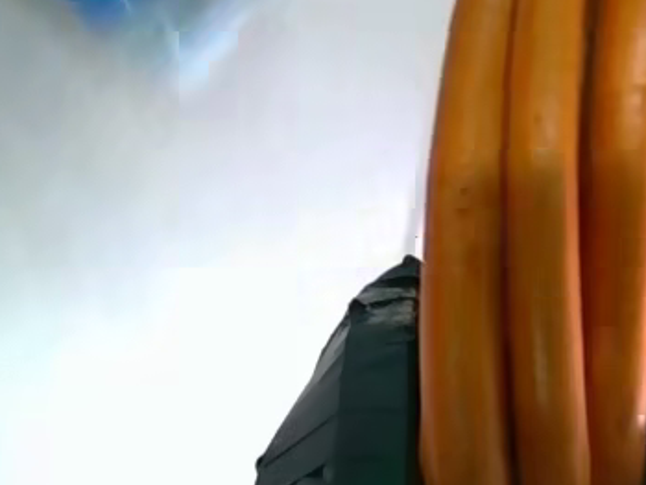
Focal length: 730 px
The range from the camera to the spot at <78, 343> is 224 millimeters.
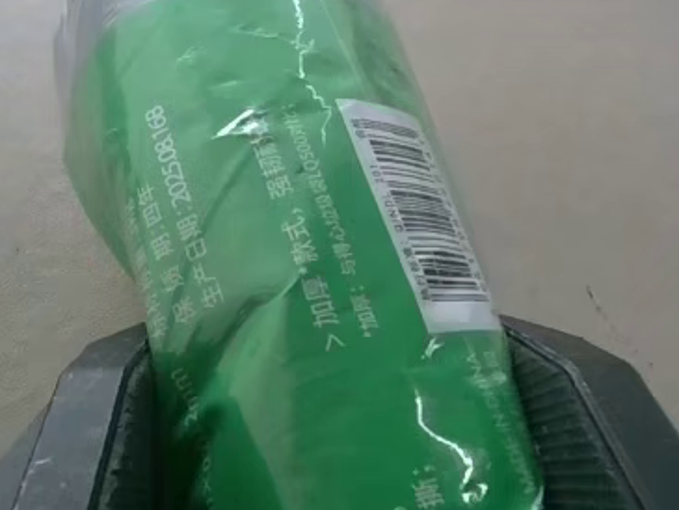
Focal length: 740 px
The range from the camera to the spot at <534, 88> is 174 millimeters.
